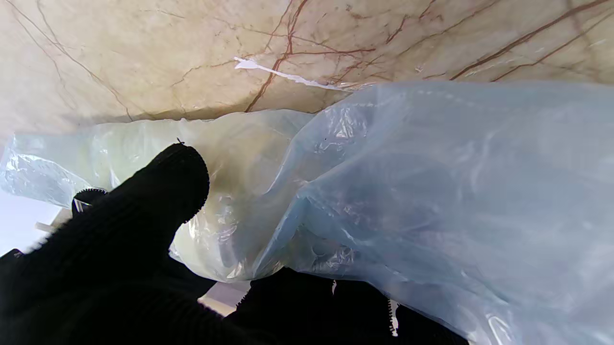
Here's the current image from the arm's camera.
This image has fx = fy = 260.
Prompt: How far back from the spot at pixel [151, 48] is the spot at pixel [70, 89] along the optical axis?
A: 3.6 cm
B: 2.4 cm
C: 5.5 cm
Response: C

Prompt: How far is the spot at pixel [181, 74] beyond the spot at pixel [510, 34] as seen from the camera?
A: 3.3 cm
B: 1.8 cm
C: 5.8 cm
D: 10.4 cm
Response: C

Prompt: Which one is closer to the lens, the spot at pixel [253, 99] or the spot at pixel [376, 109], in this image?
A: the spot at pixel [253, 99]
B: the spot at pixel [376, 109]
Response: B

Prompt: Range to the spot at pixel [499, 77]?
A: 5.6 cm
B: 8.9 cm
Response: B

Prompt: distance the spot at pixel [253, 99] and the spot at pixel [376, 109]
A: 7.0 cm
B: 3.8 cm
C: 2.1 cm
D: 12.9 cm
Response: A

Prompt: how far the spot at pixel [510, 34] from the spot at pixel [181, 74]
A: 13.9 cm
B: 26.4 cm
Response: A

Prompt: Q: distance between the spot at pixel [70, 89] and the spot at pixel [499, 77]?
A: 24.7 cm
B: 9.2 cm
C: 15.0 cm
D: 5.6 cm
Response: A

